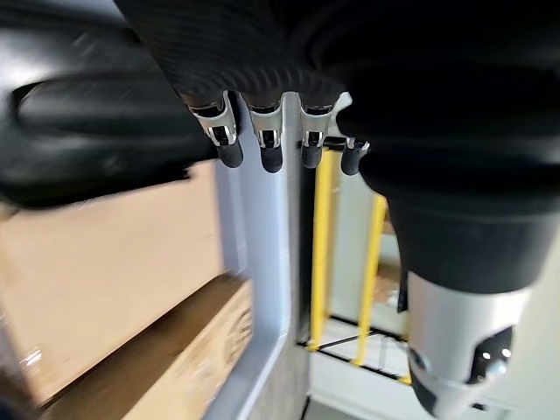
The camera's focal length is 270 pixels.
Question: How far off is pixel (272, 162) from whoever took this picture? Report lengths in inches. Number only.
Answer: 7.0

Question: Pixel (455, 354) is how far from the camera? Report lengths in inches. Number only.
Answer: 2.9

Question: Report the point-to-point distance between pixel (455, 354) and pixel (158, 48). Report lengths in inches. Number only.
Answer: 4.4

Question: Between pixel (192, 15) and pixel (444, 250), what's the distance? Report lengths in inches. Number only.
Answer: 3.0

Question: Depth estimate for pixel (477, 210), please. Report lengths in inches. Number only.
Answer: 2.1

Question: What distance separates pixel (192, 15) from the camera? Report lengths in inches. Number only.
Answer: 2.4

